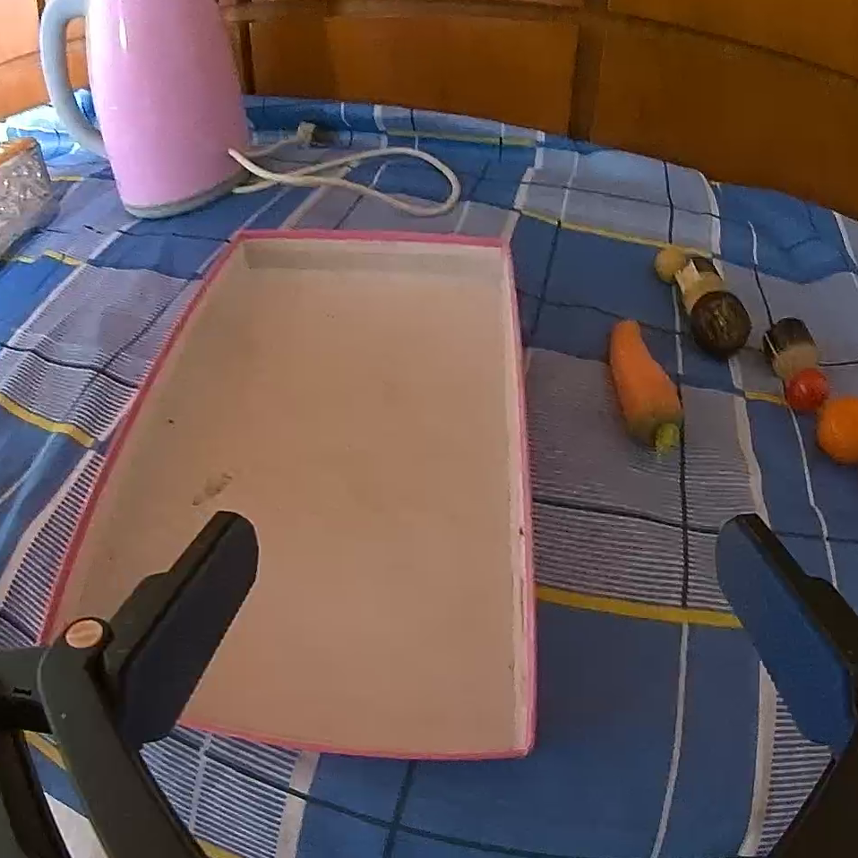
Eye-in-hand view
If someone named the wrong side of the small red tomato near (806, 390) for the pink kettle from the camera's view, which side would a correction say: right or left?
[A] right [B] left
B
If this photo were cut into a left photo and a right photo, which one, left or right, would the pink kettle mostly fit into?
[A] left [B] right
A
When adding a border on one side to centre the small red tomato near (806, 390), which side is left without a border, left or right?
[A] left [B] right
A
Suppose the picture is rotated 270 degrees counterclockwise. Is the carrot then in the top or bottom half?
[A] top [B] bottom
B
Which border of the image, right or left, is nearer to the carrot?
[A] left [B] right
B
